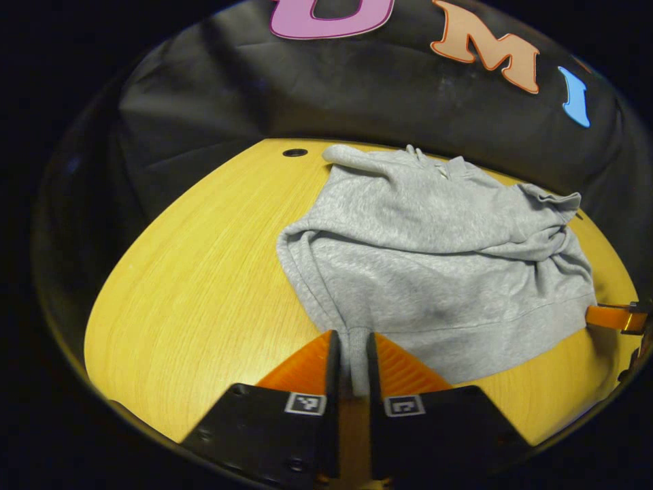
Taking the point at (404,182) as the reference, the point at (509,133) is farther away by 12.1 cm.
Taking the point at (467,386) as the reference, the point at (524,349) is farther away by 4.7 cm.
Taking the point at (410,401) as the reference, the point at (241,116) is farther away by 38.2 cm.
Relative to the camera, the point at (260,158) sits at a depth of 40.8 cm.
